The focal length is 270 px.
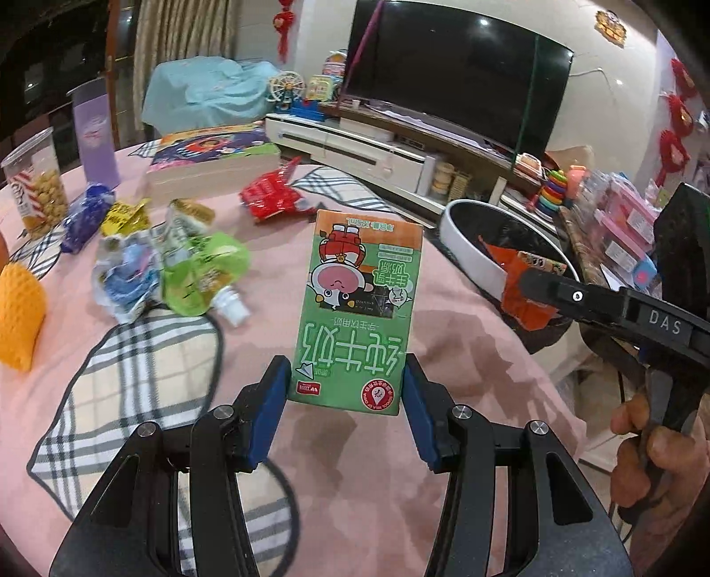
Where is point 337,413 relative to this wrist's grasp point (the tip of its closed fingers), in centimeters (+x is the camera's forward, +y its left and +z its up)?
(1.8, 0.2, -3.6)

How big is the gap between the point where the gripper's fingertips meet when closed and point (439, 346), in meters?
0.096

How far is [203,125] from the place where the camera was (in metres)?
1.316

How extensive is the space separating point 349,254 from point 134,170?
49.1cm

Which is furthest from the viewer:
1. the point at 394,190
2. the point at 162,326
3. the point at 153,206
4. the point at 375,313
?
the point at 394,190

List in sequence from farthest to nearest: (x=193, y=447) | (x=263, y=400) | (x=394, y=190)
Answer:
(x=394, y=190) > (x=263, y=400) > (x=193, y=447)

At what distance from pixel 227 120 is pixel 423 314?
1.818m

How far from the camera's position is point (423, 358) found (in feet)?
0.601

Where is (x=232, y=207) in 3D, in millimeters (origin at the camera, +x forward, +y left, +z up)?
(288, 126, 98)

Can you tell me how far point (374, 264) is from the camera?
113 mm

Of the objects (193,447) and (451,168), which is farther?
(451,168)

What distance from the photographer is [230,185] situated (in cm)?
30.7

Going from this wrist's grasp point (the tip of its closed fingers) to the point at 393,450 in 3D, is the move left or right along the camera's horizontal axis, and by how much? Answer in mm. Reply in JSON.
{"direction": "right", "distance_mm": 30}

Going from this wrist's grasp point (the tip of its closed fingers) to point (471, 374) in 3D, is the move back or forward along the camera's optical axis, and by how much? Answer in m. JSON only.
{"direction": "forward", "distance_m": 0.047}

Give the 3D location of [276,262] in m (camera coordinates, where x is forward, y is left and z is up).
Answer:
(0.232, 0.057, 0.026)

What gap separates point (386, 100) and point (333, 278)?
157.4 centimetres

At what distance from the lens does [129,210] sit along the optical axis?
7.60 inches

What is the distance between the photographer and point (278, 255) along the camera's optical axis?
0.785ft

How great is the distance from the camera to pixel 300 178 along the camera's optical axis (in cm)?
36.4

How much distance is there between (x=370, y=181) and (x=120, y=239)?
55.61 inches

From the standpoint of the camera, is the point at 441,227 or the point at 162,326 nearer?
the point at 162,326

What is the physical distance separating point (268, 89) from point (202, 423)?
6.622 feet

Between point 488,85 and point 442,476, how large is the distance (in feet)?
4.810

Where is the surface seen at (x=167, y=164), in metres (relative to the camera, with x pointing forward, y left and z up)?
(0.266, 0.220, 0.161)

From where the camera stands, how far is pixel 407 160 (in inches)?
47.99

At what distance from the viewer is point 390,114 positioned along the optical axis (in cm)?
124.2
